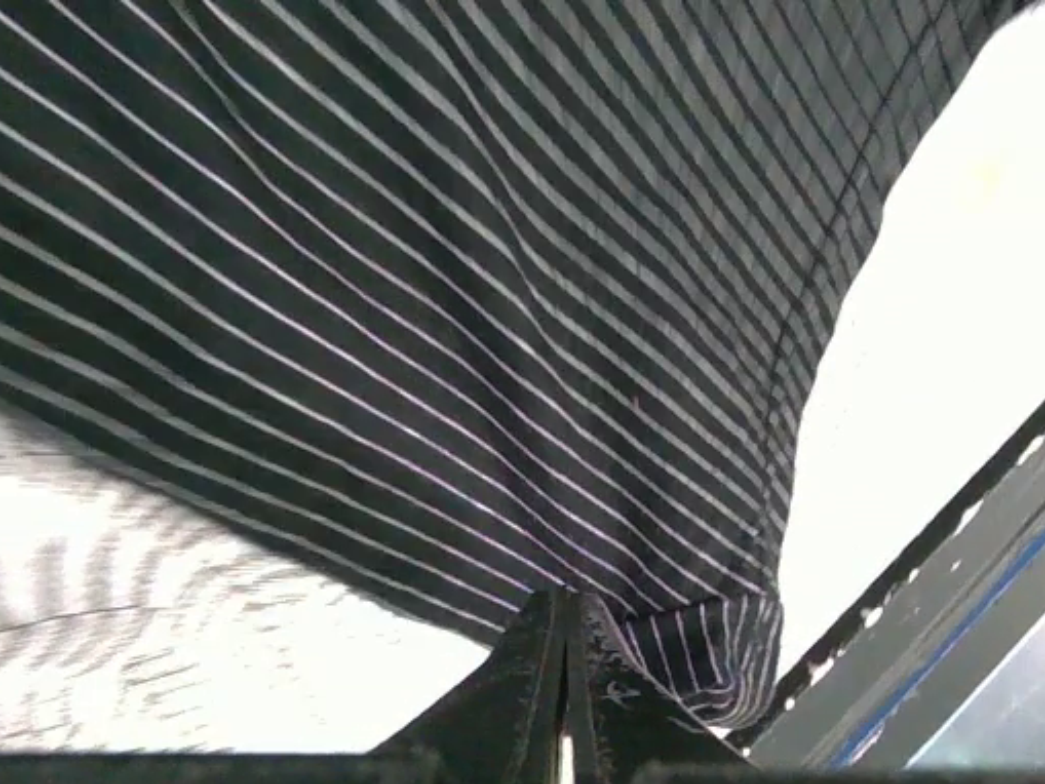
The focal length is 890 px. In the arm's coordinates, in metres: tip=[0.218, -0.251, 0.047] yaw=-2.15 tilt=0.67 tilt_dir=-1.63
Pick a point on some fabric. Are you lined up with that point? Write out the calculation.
Fabric: at (401, 261)
Going straight down, the gripper lands at: (458, 513)
Gap right in the image ≈ -0.007 m
Gap up in the image ≈ 0.051 m
Image right, in the arm's axes = (cos(yaw), sin(yaw)) = (cos(-2.15), sin(-2.15)) = (-0.547, -0.837)
Image up, in the arm's axes = (-sin(yaw), cos(yaw)) = (0.837, -0.547)
Move = gap right · image right + gap up · image up = -0.007 · (-0.547, -0.837) + 0.051 · (0.837, -0.547) = (0.047, -0.022) m
Goal = tip + move = (0.218, -0.251) + (0.047, -0.022) = (0.265, -0.273) m
Distance to move = √(0.047² + (-0.022)²) = 0.052 m
Lined up (within 0.02 m)? 0.052 ≥ 0.02, so no
